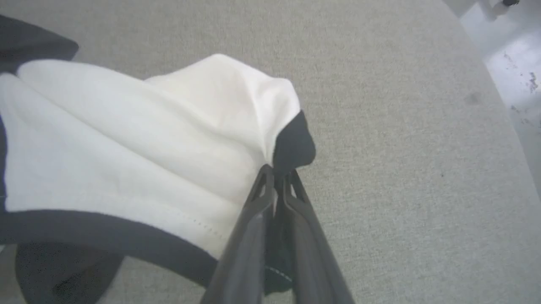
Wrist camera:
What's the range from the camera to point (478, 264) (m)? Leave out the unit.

0.156

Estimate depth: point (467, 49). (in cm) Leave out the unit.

22.4

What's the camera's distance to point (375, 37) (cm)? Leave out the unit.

21.0

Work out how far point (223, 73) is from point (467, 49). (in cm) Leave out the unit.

27.6

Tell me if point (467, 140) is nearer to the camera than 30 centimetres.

Yes

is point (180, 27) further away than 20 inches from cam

No

